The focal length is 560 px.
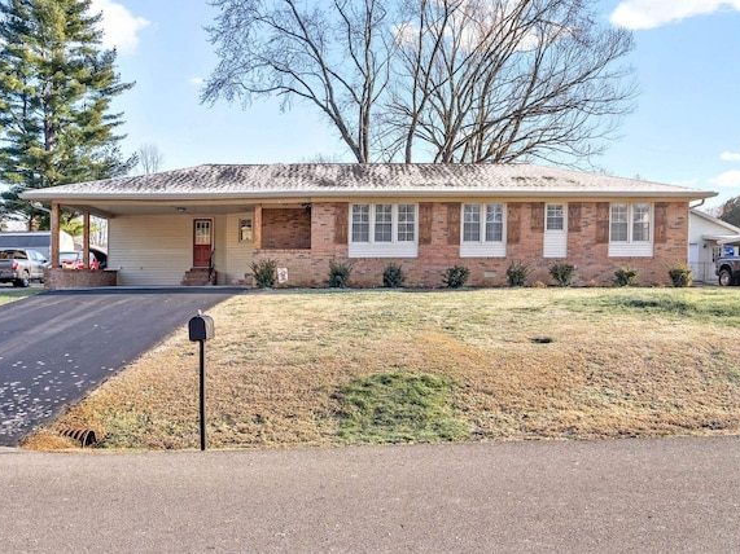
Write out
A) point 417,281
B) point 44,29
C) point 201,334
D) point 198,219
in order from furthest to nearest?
1. point 44,29
2. point 198,219
3. point 417,281
4. point 201,334

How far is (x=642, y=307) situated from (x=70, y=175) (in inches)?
1275

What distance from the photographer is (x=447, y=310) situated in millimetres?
11287

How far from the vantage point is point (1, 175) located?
3266 cm

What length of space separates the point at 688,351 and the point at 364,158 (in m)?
26.6

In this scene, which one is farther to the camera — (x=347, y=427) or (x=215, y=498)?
(x=347, y=427)

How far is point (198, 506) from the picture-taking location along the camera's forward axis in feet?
12.5

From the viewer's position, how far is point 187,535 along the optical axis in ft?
11.1

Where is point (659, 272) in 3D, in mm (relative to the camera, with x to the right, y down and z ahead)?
(9248, -146, 18086)

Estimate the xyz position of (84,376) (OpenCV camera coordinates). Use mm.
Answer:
(-3807, 1323, 7411)

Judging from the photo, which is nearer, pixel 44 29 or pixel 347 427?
pixel 347 427

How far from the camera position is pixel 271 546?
324cm

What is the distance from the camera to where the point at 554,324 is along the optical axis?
9.56 m

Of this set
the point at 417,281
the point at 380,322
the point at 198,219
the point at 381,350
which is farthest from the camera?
the point at 198,219

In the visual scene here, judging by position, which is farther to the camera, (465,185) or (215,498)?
(465,185)

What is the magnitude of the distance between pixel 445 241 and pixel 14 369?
12553mm

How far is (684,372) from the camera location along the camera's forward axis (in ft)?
22.7

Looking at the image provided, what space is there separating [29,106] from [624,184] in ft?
109

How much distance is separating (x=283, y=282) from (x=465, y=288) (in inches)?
216

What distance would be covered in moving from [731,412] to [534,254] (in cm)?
1209

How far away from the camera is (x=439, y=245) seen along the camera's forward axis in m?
17.6

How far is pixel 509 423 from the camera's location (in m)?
5.68

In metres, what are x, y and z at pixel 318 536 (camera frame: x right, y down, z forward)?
(-0.31, 1.56, 3.36)
